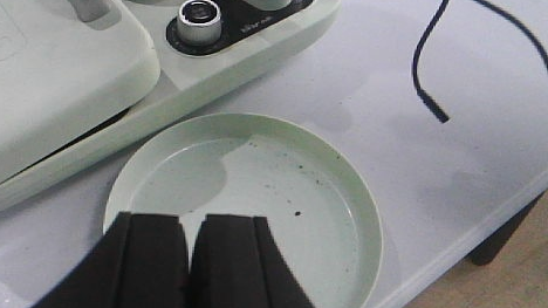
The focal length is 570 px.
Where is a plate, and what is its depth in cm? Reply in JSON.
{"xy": [247, 164], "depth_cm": 43.1}
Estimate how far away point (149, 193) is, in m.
0.41
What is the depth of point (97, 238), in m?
0.40
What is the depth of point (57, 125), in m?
0.35
